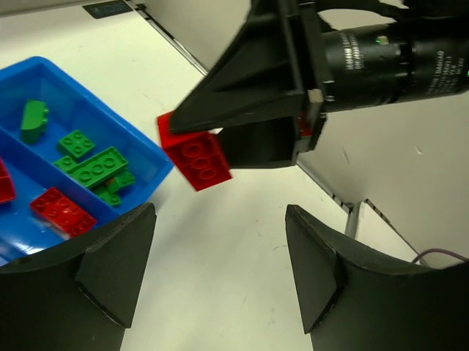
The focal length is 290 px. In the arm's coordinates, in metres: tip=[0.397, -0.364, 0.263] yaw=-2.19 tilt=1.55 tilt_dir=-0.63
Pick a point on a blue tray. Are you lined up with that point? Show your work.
Blue tray: pixel (34, 78)
Spot straight below the gripper: (102, 308)
Offset right in the picture ≈ -0.155 m
Offset up in the picture ≈ 0.214 m
Picture right, in the arm's axes = (cos(yaw), sin(yaw)) = (cos(-2.19), sin(-2.19)) = (-0.580, -0.814)
Picture up, in the arm's axes = (-sin(yaw), cos(yaw)) = (0.814, -0.580)
Move = offset right × picture right + offset up × picture up = -0.155 × (-0.580, -0.814) + 0.214 × (0.814, -0.580) = (0.264, 0.002) m
New position = tip + move = (0.397, -0.364) + (0.264, 0.002) = (0.661, -0.362) m
Length of the move = √(0.264² + 0.002²) = 0.264 m
Lined up (within 0.02 m)? 0.264 ≥ 0.02, so no
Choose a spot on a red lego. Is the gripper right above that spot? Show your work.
Red lego: pixel (196, 153)
Spot straight below the gripper: (102, 308)
Offset right in the picture ≈ -0.010 m (as if seen from straight overhead; perspective puts the point's pixel right of the landing spot)
Offset up in the picture ≈ 0.048 m
Picture right, in the arm's axes = (cos(yaw), sin(yaw)) = (cos(-2.19), sin(-2.19)) = (-0.580, -0.814)
Picture up, in the arm's axes = (-sin(yaw), cos(yaw)) = (0.814, -0.580)
Move = offset right × picture right + offset up × picture up = -0.010 × (-0.580, -0.814) + 0.048 × (0.814, -0.580) = (0.045, -0.020) m
New position = tip + move = (0.397, -0.364) + (0.045, -0.020) = (0.442, -0.384) m
Length of the move = √(0.045² + (-0.020)²) = 0.049 m
Lined up (within 0.02 m)? 0.049 ≥ 0.02, so no
